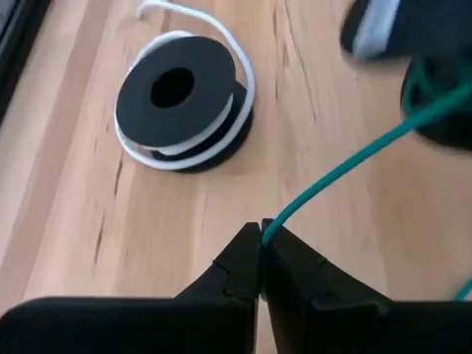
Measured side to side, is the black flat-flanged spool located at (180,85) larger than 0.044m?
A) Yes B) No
A

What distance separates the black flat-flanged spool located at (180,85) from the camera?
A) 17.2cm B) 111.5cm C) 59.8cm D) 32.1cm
A

